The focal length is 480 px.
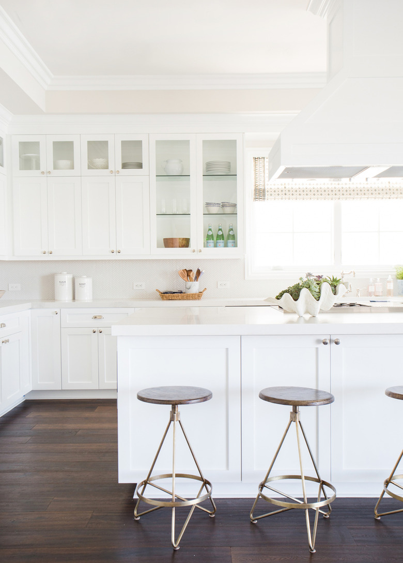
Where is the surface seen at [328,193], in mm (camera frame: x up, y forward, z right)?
(864, 4664, 1250)

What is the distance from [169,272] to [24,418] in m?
1.91

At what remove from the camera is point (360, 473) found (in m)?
2.35

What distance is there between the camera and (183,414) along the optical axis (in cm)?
236

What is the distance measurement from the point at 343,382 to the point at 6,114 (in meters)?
3.69

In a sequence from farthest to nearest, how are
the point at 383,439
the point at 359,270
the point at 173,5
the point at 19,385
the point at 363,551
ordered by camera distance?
the point at 359,270 > the point at 19,385 > the point at 173,5 > the point at 383,439 > the point at 363,551

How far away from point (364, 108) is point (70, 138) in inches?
109

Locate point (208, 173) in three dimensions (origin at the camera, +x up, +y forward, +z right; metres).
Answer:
(1.01, 4.46, 0.07)

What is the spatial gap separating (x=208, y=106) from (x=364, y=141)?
2.00 meters

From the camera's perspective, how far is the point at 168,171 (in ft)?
14.6

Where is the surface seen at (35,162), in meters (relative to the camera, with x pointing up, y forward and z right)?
(1.11, 4.43, -1.55)

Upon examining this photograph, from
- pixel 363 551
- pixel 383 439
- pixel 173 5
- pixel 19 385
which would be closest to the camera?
pixel 363 551

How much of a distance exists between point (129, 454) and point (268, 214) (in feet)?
10.6

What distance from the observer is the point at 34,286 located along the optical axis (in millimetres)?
4777

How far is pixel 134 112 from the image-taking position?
4.32 m

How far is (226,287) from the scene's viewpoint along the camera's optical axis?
4816 millimetres

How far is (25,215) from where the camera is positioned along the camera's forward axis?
14.5ft

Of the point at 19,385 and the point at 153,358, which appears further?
the point at 19,385

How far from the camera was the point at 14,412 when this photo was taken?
12.7 ft

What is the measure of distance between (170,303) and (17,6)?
246cm

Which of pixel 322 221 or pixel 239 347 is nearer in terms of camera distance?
pixel 239 347

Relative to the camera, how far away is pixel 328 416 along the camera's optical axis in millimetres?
2340

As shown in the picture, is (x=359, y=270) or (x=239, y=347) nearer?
(x=239, y=347)
